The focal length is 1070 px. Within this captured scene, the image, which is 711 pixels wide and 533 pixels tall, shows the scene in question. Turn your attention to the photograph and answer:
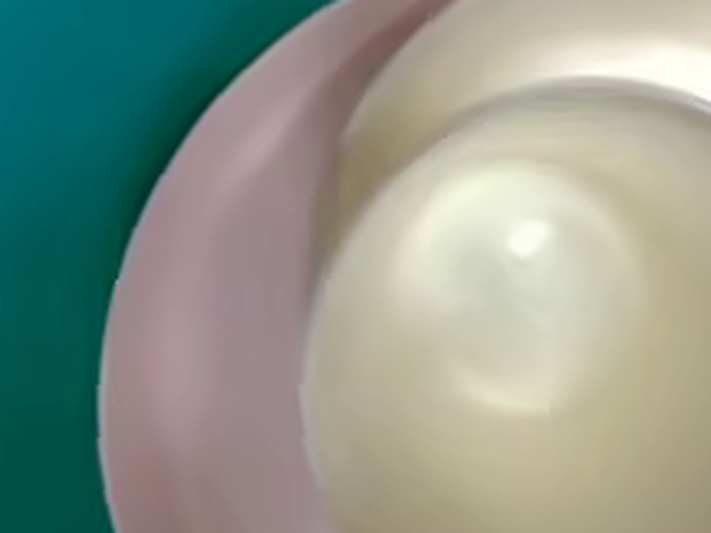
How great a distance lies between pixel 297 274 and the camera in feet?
0.729

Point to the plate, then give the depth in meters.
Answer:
(192, 518), 0.224 meters

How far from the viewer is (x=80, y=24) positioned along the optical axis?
221 mm

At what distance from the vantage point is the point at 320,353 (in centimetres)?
13.5

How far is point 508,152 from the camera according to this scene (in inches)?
8.49

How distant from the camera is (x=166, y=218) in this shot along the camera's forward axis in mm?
207

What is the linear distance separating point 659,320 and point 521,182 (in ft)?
0.132

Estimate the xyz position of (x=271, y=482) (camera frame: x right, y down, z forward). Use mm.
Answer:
(-16, 44, 227)

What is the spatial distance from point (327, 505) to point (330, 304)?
2.5 cm

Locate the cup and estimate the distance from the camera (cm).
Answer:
(587, 373), 22.3 cm

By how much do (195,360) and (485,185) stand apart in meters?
0.067

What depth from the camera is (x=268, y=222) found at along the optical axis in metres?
0.215

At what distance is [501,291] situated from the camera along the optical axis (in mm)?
223

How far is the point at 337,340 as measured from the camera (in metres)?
0.136

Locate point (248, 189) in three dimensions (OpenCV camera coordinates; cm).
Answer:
(-1.9, -1.5, 21.1)

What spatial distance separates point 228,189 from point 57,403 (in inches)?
2.38
